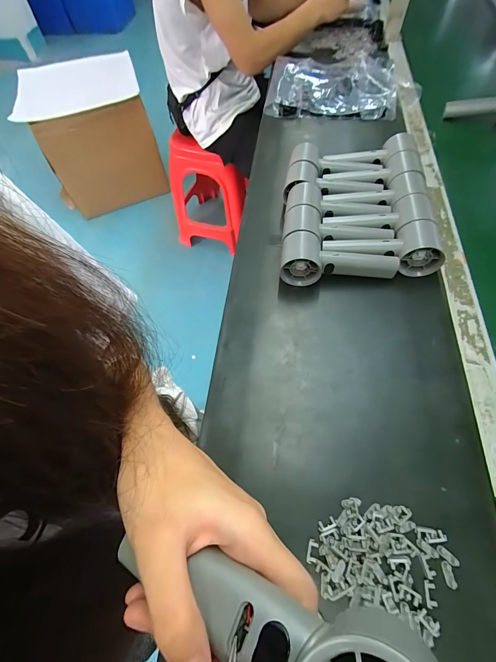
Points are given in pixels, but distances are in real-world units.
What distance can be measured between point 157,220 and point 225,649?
1.751 metres

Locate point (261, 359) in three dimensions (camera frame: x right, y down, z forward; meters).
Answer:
(0.017, 0.036, 0.383)

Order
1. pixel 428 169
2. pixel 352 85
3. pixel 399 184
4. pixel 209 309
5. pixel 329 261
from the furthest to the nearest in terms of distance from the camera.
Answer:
pixel 209 309 > pixel 352 85 > pixel 428 169 > pixel 399 184 > pixel 329 261

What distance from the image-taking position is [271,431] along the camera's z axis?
0.340m

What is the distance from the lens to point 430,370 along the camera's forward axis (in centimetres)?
36.3

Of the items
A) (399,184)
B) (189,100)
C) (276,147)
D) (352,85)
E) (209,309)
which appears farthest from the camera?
(209,309)

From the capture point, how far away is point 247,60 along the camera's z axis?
0.815 metres

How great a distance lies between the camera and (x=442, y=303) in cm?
40.2

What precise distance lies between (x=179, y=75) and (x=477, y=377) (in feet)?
3.639

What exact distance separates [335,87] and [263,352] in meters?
0.691

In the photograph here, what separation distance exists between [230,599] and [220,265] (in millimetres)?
1445

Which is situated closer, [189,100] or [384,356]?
[384,356]

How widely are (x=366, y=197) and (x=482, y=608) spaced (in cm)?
49.3

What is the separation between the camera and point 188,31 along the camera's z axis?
78.6cm

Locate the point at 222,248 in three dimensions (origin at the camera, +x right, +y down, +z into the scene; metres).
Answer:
(-0.129, -0.406, 1.482)

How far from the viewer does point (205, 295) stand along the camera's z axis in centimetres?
156.7

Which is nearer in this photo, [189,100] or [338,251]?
[338,251]

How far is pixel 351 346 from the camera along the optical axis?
0.387 m

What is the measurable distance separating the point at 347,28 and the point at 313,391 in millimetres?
992

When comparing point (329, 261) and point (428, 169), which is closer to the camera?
point (329, 261)

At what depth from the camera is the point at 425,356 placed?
0.372 meters

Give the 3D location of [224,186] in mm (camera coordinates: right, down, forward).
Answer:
(-94, -577, 1200)

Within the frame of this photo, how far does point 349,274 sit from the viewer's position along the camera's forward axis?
42.7 cm
